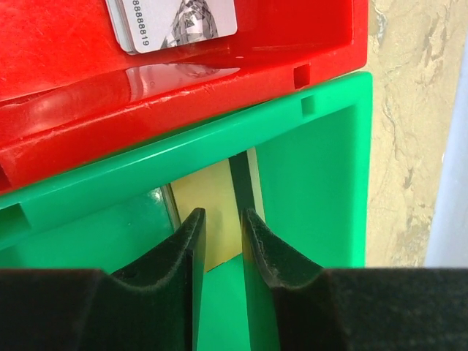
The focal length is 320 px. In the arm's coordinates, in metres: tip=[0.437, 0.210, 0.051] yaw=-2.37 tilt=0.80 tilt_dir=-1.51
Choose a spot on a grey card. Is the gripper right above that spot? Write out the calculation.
Grey card: pixel (174, 22)
Going straight down, the gripper lands at: (190, 192)
Gap right in the image ≈ -0.008 m
Gap up in the image ≈ 0.083 m
Image right, in the arm's axes = (cos(yaw), sin(yaw)) = (cos(-2.37), sin(-2.37)) = (-0.717, -0.697)
Image up, in the arm's axes = (-sin(yaw), cos(yaw)) = (0.697, -0.717)
Move = gap right × image right + gap up × image up = -0.008 × (-0.717, -0.697) + 0.083 × (0.697, -0.717) = (0.064, -0.054) m
New position = tip + move = (0.437, 0.210) + (0.064, -0.054) = (0.501, 0.156) m
Distance to move = √(0.064² + (-0.054)²) = 0.084 m
Lined up (within 0.02 m)? 0.084 ≥ 0.02, so no
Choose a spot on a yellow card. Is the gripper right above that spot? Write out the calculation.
Yellow card: pixel (215, 197)
Going straight down, the gripper lands at: (190, 192)
Gap right in the image ≈ 0.016 m
Gap up in the image ≈ -0.007 m
Image right, in the arm's axes = (cos(yaw), sin(yaw)) = (cos(-2.37), sin(-2.37)) = (-0.717, -0.697)
Image up, in the arm's axes = (-sin(yaw), cos(yaw)) = (0.697, -0.717)
Move = gap right × image right + gap up × image up = 0.016 × (-0.717, -0.697) + (-0.007) × (0.697, -0.717) = (-0.016, -0.006) m
New position = tip + move = (0.437, 0.210) + (-0.016, -0.006) = (0.421, 0.204) m
Distance to move = √((-0.016)² + (-0.006)²) = 0.017 m
Lined up (within 0.02 m)? 0.017 < 0.02, so yes
